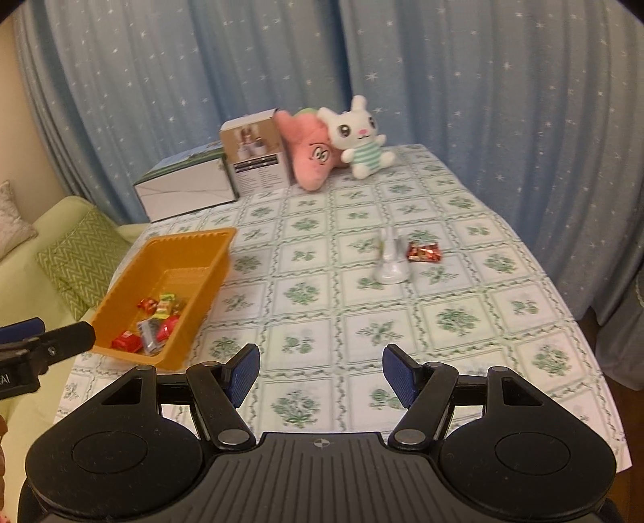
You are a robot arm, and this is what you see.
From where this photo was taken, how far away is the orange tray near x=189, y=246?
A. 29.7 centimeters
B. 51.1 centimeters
B
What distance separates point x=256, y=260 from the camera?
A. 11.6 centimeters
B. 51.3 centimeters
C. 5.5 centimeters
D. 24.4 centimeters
B
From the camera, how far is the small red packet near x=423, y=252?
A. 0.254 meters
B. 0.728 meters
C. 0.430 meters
C
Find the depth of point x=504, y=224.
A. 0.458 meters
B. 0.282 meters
A
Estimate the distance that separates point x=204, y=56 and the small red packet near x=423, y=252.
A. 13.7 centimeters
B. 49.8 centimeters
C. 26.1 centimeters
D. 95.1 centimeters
D
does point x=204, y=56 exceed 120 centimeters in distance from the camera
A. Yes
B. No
B
